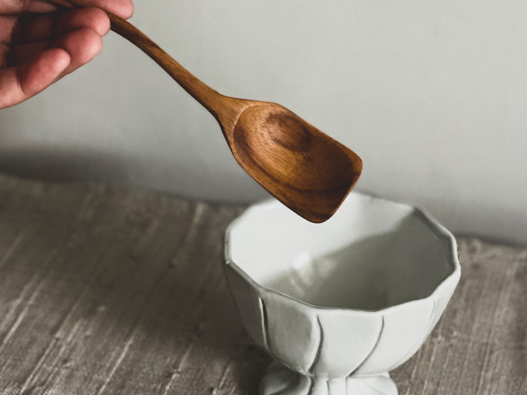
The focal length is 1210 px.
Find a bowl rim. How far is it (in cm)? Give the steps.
Position in the image: (348, 311)
Endpoints: (223, 254), (457, 259)
Size in the image = sqrt((457 - 223)**2 + (259 - 254)**2) = 234 px
Actual size ~ 10.5 cm
Distance from the camera = focal length * actual size / size in the image = 1210 * 10.5 / 234 = 54.3 cm
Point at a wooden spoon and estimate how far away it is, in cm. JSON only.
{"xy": [263, 136], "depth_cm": 55.2}
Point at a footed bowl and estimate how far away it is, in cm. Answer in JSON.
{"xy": [338, 305], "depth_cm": 58.7}
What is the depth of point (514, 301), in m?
0.624
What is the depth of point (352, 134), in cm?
68.7
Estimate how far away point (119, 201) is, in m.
0.715
